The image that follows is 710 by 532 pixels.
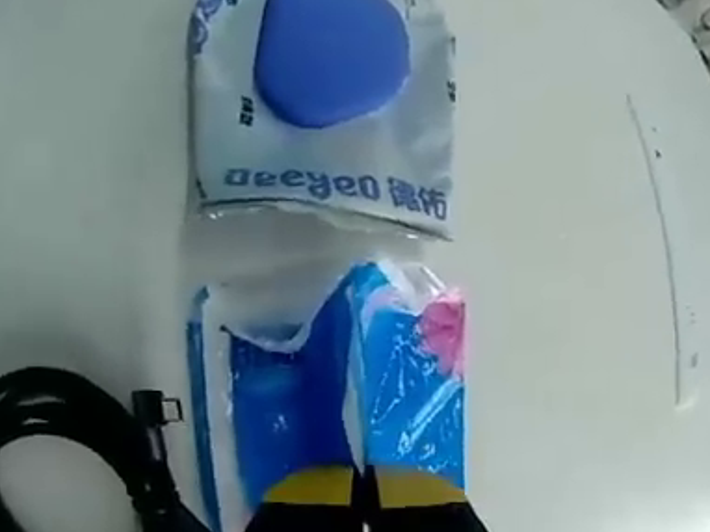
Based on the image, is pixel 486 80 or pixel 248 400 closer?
pixel 248 400

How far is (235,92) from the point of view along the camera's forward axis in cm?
15.1

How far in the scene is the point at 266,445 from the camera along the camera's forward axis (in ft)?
0.414

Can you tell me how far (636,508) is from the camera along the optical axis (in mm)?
200

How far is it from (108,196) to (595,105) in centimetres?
33.7

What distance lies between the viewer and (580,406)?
0.631 feet

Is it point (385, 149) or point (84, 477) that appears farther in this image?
point (385, 149)

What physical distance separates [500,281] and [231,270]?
12.7 centimetres

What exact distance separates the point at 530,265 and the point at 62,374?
0.726 feet

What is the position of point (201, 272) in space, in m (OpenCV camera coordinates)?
(-0.058, 0.002, 0.140)

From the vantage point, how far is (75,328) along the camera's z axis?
11.9 cm

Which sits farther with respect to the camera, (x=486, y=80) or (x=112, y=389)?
(x=486, y=80)

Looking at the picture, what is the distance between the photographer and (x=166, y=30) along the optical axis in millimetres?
153

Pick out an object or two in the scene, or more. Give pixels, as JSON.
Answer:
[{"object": "blue packet", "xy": [389, 384]}]

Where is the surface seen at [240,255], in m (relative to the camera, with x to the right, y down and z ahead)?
(-0.044, -0.004, 0.146)

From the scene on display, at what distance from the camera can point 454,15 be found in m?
0.221

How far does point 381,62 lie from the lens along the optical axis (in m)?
0.172

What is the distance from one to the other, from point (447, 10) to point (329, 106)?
14.2cm
